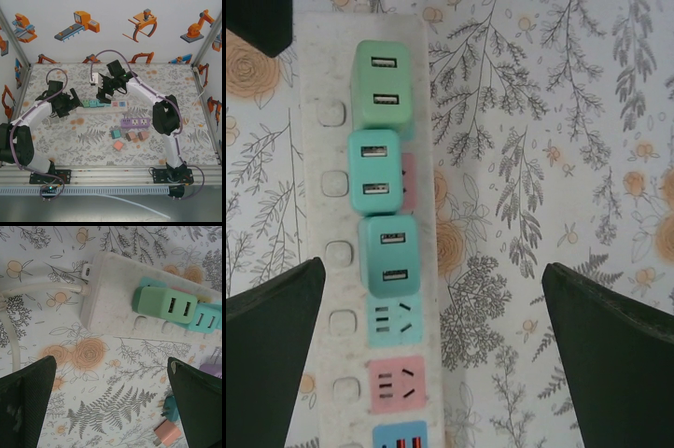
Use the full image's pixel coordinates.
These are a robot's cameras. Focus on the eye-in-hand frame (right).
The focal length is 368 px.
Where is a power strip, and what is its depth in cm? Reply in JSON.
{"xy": [328, 149], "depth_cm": 21.7}
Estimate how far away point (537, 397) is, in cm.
27.6
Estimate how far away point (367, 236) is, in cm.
17.7
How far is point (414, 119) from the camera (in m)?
0.224
